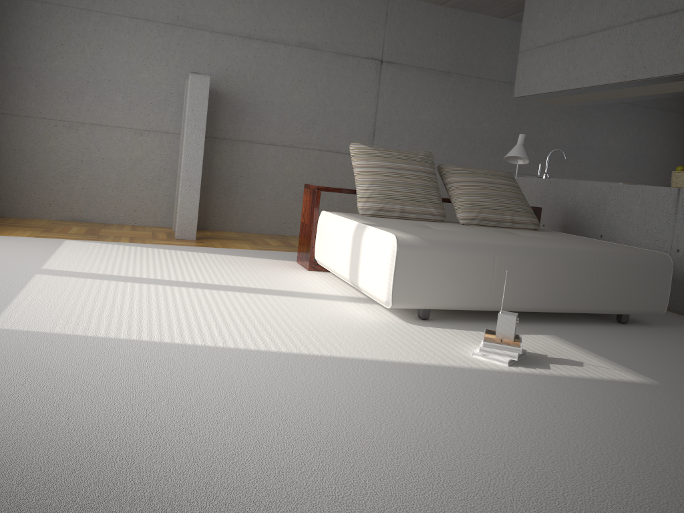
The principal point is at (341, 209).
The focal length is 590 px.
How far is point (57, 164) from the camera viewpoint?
254 inches

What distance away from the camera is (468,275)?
360 cm

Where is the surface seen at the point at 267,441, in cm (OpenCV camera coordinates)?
(-23, 72, 183)

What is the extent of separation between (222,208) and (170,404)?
514 centimetres

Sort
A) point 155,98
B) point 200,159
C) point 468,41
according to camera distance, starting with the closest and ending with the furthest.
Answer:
1. point 200,159
2. point 155,98
3. point 468,41

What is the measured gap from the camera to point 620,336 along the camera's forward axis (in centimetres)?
374

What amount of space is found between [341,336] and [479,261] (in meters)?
1.06

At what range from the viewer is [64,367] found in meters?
2.27

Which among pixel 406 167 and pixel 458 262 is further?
pixel 406 167

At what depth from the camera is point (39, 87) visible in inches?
249

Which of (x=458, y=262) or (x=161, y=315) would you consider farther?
(x=458, y=262)

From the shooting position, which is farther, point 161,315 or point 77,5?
point 77,5

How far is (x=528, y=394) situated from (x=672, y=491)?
750 millimetres

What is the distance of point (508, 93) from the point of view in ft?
26.7

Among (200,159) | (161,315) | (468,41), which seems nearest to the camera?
(161,315)

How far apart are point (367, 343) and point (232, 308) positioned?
0.89m

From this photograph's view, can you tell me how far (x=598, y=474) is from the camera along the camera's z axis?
1845 millimetres

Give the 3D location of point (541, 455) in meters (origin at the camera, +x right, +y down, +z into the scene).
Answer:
(0.65, 0.81, 1.93)

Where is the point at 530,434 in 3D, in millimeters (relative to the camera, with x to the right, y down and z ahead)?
(669, 799, 2095)

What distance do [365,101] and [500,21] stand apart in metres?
2.25

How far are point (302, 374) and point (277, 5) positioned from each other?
18.3ft

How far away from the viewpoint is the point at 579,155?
8624 millimetres

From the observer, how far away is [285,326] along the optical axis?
10.4 feet
